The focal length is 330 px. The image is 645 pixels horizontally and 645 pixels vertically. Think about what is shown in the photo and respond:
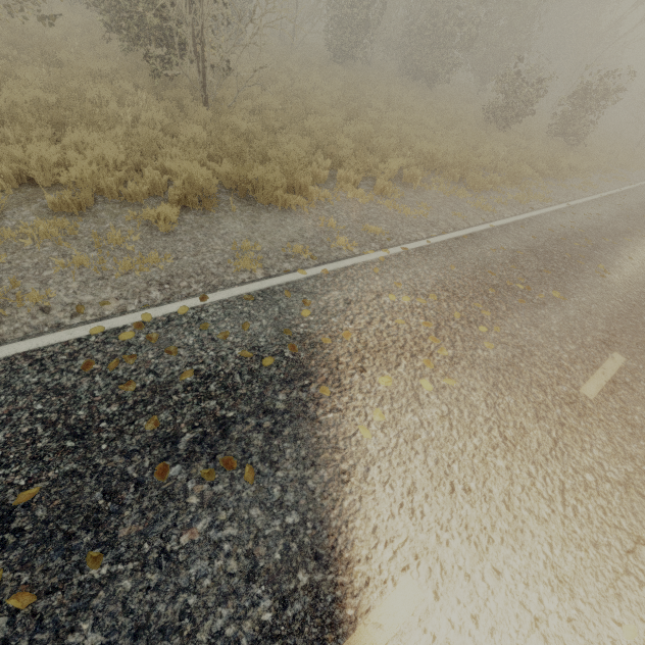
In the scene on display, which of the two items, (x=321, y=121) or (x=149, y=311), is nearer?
(x=149, y=311)

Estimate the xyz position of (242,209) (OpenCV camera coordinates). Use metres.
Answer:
(-1.54, -2.17, 6.27)

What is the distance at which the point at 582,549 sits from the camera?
292 cm

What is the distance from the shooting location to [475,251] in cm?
673

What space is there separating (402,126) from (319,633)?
1501 centimetres

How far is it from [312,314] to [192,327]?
1505 millimetres

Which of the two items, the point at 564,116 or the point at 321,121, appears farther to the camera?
the point at 564,116

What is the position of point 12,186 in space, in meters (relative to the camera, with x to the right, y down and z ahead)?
(-5.13, -2.26, 5.39)

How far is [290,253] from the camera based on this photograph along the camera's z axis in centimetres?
560

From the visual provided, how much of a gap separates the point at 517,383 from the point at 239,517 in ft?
12.0

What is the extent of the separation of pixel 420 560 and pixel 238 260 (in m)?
4.39

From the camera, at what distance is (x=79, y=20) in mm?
12873

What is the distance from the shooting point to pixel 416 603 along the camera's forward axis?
2.38 meters

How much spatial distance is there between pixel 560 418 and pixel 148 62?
1243 cm

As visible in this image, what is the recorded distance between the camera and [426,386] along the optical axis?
3.83 metres

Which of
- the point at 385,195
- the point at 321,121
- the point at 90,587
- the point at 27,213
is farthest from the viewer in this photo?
the point at 321,121

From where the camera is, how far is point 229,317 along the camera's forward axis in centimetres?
403

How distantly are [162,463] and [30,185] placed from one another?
5858 mm

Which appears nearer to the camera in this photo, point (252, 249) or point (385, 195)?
point (252, 249)

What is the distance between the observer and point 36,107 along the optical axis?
261 inches

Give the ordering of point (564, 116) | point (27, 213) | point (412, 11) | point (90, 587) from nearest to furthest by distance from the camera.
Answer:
point (90, 587)
point (27, 213)
point (564, 116)
point (412, 11)

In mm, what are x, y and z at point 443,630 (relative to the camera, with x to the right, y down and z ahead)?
(855, 2180, 2311)

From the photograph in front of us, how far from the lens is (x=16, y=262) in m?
4.15
